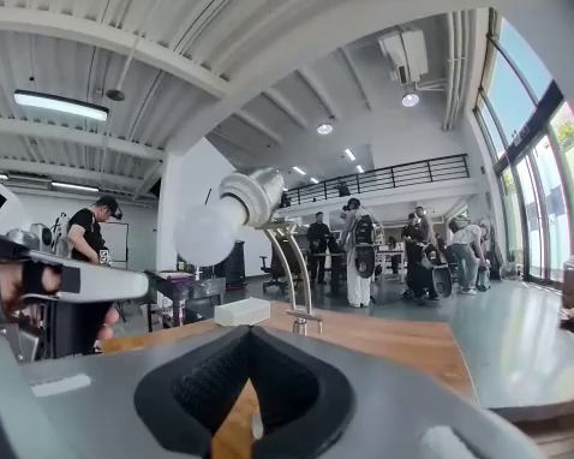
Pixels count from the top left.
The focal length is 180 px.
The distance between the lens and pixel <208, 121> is 1866 mm.
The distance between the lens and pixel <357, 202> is 2568 mm.
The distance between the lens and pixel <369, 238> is 2376 mm.
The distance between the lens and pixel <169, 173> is 2345 mm.
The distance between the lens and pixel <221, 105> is 1626 mm.
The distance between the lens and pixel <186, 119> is 2008 mm.
